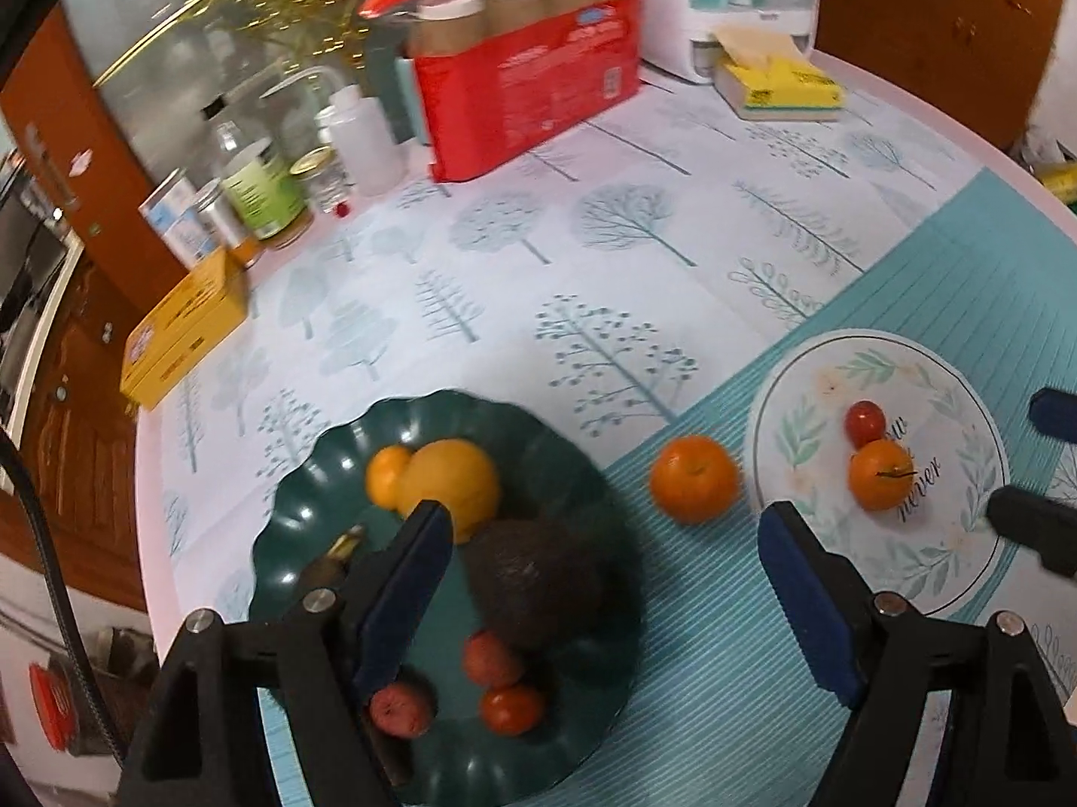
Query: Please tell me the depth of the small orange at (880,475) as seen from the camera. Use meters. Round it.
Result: Approximately 0.21m.
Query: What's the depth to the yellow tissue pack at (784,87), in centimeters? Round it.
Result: Approximately 41cm.
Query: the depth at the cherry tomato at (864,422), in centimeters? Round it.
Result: Approximately 24cm.
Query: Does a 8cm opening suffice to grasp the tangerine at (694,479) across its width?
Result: Yes.
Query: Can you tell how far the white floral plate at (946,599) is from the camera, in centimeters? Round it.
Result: Approximately 19cm.
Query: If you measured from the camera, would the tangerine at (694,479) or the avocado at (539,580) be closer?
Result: The avocado.
